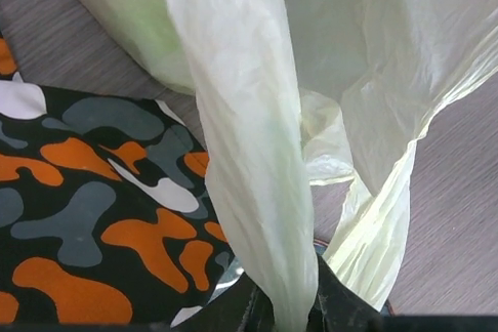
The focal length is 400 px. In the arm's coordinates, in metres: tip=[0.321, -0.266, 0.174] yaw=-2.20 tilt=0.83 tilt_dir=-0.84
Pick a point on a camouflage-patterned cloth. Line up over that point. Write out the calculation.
Camouflage-patterned cloth: at (96, 230)
Going straight down, the gripper lands at: (245, 218)
Gap right in the picture ~ -0.076 m
Gap up in the picture ~ 0.008 m, ignoring height (the point only appears below the landing spot because of the viewpoint)
Picture right, in the arm's axes = (cos(yaw), sin(yaw)) = (cos(-2.20), sin(-2.20)) = (-0.589, -0.808)
Picture up, in the arm's axes = (-sin(yaw), cos(yaw)) = (0.808, -0.589)
Move = gap right * picture right + gap up * picture up = -0.076 * (-0.589, -0.808) + 0.008 * (0.808, -0.589) = (0.051, 0.057) m
Target = tip + move = (0.321, -0.266) + (0.051, 0.057) = (0.372, -0.209) m
Distance to move = sqrt(0.051**2 + 0.057**2) = 0.076 m
Already lined up (within 0.02 m)? 0.076 >= 0.02, so no
